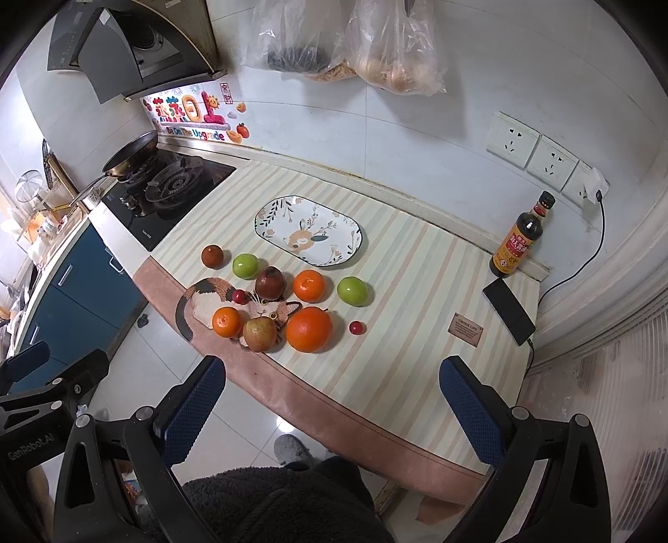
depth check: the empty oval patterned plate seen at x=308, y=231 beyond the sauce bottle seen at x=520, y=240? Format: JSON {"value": true}
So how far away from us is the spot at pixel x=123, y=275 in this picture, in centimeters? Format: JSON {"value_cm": 116.2}
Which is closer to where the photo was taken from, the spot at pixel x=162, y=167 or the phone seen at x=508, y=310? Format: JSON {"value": "phone seen at x=508, y=310"}
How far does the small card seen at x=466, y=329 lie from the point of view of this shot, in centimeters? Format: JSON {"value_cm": 48.1}
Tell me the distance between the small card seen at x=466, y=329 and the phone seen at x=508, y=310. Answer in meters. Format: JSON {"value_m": 0.125}
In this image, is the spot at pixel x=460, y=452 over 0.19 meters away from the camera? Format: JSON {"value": true}
